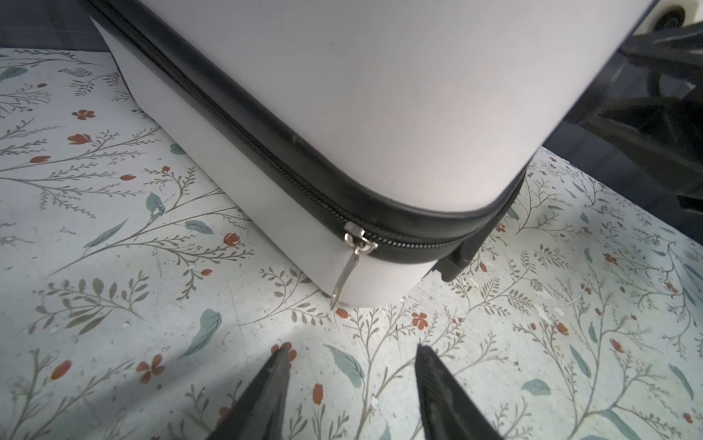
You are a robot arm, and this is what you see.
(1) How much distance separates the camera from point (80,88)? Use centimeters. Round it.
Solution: It's 26 cm away.
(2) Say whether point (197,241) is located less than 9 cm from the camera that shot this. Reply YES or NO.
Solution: NO
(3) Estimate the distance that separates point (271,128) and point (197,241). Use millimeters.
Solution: 133 mm
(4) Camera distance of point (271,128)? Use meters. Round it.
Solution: I'd say 0.10 m.
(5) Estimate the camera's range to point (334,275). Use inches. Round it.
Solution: 5 in or so.
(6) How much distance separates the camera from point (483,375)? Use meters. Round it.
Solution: It's roughly 0.18 m from the lens.
